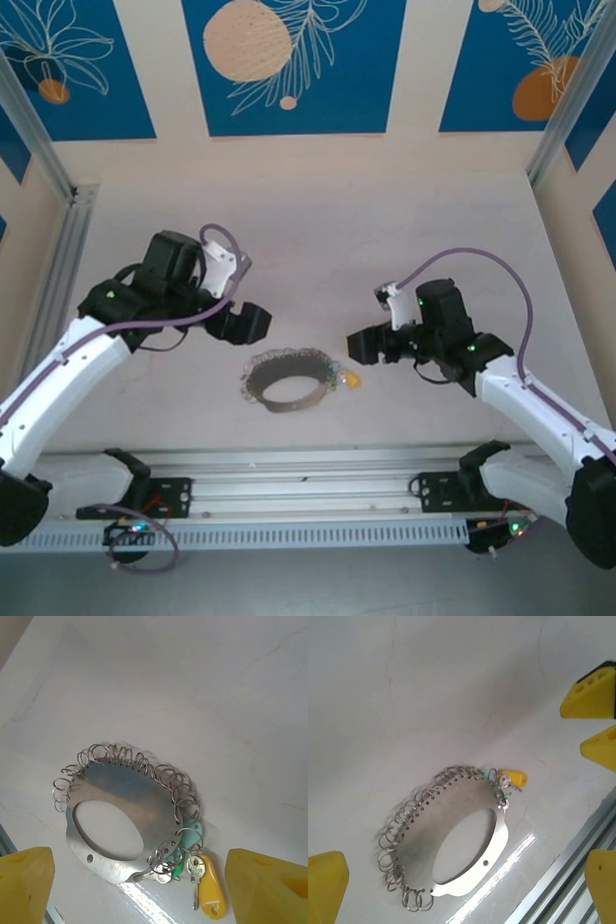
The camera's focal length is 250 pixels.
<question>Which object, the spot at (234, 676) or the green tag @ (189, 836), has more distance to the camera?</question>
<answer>The spot at (234, 676).</answer>
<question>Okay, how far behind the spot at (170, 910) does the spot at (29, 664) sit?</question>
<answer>27.3 centimeters.</answer>
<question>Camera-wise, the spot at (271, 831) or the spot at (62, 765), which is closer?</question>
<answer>The spot at (271, 831).</answer>
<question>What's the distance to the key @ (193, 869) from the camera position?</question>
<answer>21.2 centimeters.</answer>
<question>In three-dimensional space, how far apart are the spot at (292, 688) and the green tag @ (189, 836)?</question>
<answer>15.7 centimeters.</answer>
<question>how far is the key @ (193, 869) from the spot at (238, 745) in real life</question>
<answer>11.6 centimeters.</answer>
